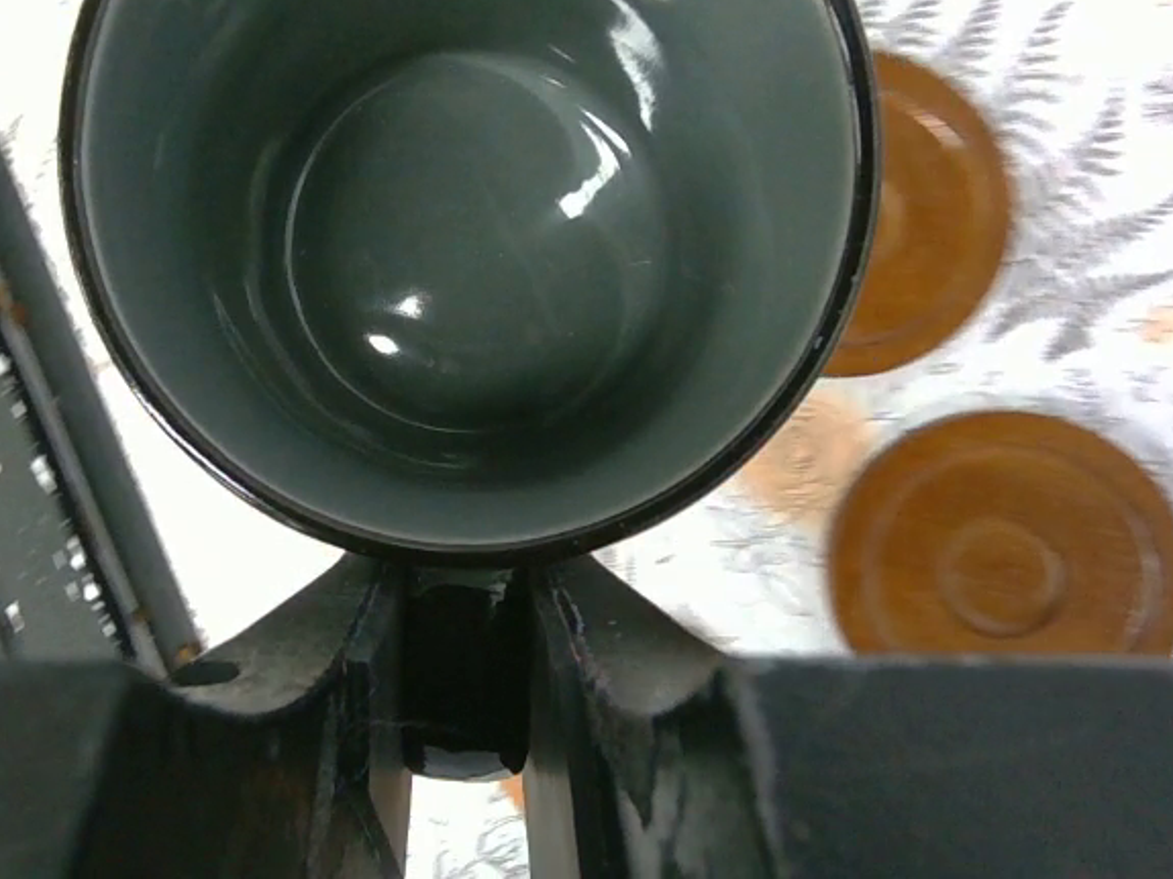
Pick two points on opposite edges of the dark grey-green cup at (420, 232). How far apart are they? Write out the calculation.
Real size ≈ 9.0 cm
Endpoints: (70, 232), (870, 232)
Size in pixels = 870 - 70 = 800 px
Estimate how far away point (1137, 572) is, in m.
0.278
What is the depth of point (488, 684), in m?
0.116
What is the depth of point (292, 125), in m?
0.134
